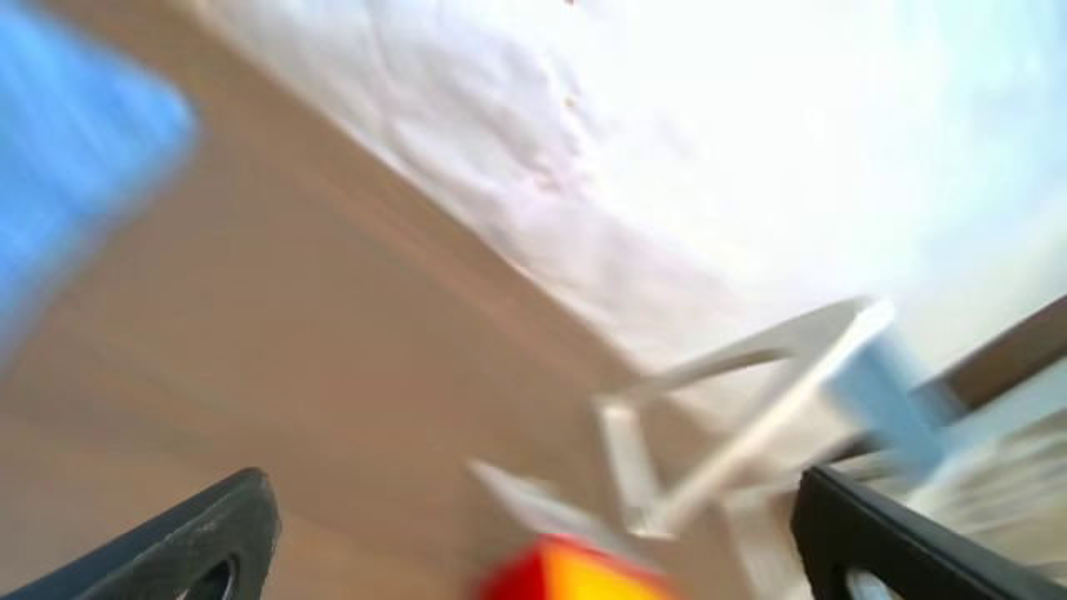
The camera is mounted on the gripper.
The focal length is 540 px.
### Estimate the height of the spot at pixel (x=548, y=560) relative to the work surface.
0.058 m

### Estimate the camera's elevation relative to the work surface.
0.233 m

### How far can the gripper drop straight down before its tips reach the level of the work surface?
0.177 m

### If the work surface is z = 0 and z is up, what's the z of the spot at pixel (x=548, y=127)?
0.148 m

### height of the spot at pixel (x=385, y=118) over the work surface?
0.035 m

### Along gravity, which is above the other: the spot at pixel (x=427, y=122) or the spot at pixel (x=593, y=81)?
The spot at pixel (x=593, y=81)

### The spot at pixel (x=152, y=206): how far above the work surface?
0.000 m

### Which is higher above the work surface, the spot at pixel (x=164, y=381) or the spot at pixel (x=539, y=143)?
The spot at pixel (x=539, y=143)

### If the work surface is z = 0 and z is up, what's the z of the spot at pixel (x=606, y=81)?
0.225 m

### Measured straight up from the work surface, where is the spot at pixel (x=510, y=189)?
0.068 m

